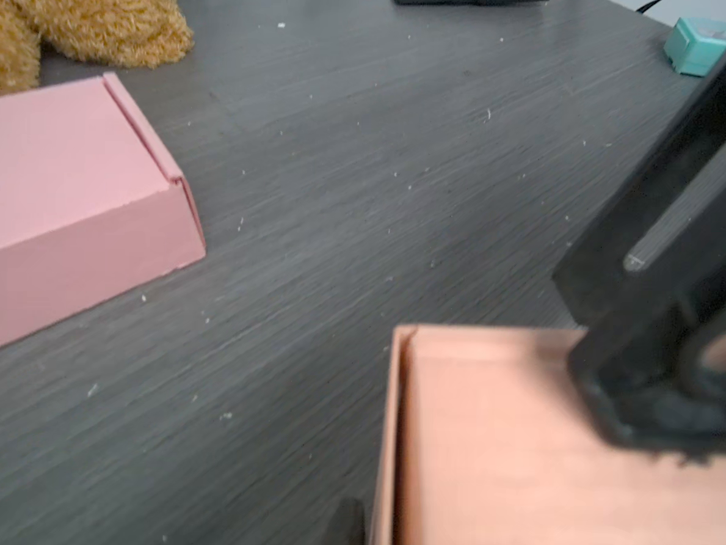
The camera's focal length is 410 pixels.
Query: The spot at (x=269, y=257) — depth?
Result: roughly 8.4 in
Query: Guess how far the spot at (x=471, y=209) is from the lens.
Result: roughly 9.5 in
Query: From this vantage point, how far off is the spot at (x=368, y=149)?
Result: roughly 10.8 in
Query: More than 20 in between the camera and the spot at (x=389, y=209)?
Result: no
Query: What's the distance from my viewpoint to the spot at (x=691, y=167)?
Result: roughly 3.2 in
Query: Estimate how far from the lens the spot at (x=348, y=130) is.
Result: roughly 11.3 in
